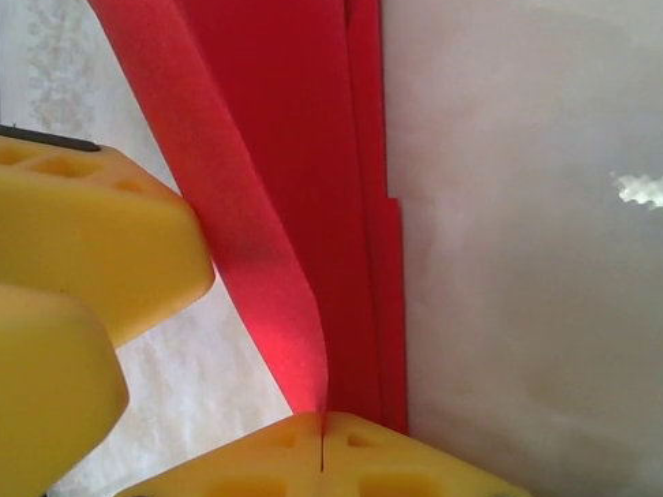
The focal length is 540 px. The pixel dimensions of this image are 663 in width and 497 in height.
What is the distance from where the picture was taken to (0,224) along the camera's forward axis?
0.08 m

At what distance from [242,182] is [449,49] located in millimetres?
37

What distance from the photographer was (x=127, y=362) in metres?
0.22

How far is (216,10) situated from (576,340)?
0.07m

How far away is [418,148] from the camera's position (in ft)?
0.28

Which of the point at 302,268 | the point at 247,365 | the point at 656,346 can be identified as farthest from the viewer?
the point at 247,365

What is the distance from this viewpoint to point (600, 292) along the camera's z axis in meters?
0.06

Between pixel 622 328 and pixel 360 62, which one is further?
pixel 360 62

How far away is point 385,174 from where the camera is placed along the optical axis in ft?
0.29

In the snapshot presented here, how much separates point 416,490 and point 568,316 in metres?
0.03

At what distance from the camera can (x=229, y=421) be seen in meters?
0.14

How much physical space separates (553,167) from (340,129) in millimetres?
32

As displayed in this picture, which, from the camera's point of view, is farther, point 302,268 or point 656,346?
point 302,268

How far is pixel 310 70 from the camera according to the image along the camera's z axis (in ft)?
0.27

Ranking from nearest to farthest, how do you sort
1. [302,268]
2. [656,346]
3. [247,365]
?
[656,346] → [302,268] → [247,365]

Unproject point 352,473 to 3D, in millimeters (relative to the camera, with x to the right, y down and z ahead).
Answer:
(3, 29, 70)

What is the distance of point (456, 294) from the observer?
0.265ft

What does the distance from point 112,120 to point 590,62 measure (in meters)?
0.20

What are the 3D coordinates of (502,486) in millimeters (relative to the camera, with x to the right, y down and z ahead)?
(21, 29, 66)

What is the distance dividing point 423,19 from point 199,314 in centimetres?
10.5

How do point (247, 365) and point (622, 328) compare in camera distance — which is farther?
point (247, 365)

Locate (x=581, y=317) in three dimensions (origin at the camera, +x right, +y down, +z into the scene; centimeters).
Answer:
(3.0, 0.8, 6.5)

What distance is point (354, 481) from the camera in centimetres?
6.8
